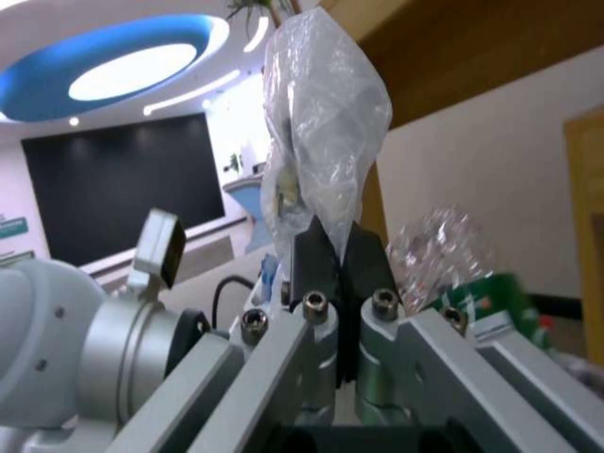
Query: i need the depth for the surface at (472, 209)
A: 118.6 centimetres
B: 79.7 centimetres
Result: A
Query: How far is the surface at (407, 206) away from the surface at (557, 49)?
A: 55.7 centimetres
B: 80.2 centimetres
C: 115.5 centimetres
Result: B
Query: Ranking the surface at (407, 206) and the surface at (162, 368) by distance from the camera, which comes out farther?
A: the surface at (162, 368)
B: the surface at (407, 206)
Result: B
